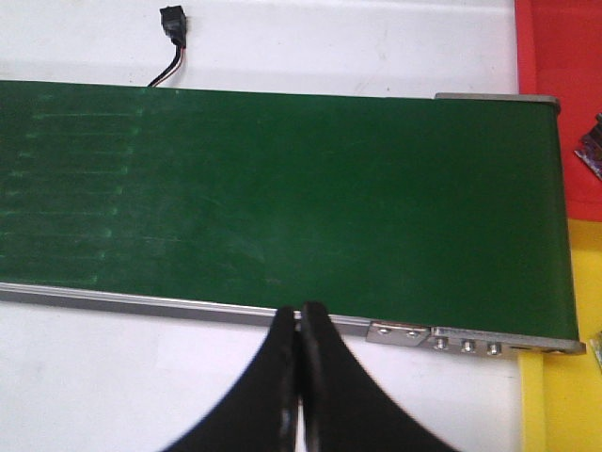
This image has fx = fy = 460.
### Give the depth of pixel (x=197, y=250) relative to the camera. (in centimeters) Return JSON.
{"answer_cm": 28.4}

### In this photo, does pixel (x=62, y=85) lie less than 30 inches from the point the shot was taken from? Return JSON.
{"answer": true}

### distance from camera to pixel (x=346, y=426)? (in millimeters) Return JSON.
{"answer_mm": 66}

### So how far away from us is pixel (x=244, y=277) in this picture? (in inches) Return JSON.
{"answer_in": 10.9}

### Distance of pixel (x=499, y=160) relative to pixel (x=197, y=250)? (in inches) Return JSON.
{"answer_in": 7.7}

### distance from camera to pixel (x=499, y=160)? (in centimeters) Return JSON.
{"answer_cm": 29.0}

